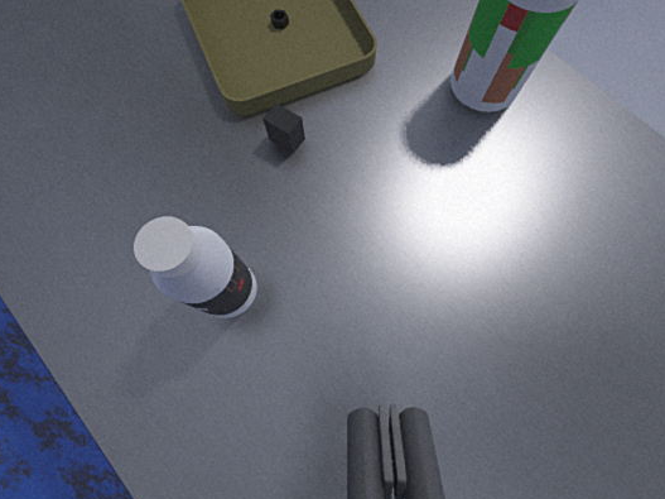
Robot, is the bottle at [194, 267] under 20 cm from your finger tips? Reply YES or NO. YES
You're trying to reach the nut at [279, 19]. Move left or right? left
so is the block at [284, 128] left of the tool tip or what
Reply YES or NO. YES
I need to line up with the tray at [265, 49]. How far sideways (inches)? 4 in left
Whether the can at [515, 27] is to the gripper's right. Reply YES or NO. YES
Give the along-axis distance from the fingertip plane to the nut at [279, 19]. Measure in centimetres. roughly 38 cm
